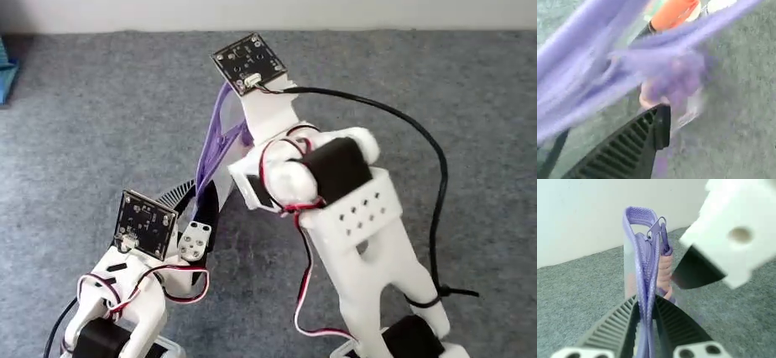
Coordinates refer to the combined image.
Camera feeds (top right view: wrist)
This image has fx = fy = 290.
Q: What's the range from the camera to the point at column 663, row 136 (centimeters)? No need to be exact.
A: 12 cm
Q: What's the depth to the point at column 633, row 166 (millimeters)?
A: 94 mm
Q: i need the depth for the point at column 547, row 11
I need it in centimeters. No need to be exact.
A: 31 cm
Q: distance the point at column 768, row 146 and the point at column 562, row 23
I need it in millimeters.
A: 241 mm
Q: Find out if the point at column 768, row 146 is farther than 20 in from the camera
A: no
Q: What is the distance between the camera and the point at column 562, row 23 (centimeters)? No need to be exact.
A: 31 cm
